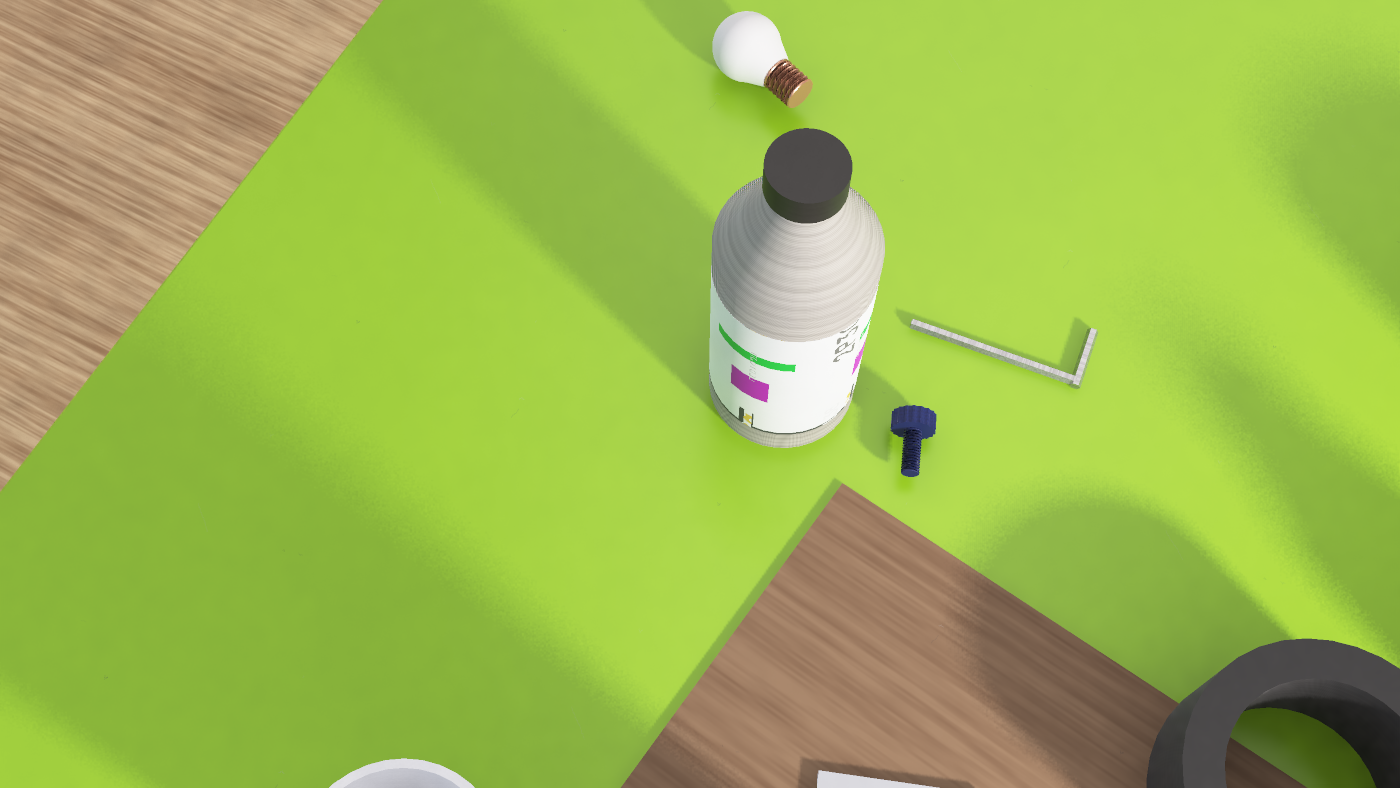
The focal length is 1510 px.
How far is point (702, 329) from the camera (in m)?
0.675
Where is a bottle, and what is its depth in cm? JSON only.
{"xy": [792, 293], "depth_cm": 53.5}
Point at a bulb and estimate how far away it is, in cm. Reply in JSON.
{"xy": [758, 57], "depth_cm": 70.4}
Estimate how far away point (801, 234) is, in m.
0.521
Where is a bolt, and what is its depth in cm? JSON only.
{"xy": [912, 432], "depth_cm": 64.1}
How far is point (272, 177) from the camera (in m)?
0.707
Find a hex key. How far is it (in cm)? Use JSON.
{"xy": [1016, 359], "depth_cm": 66.4}
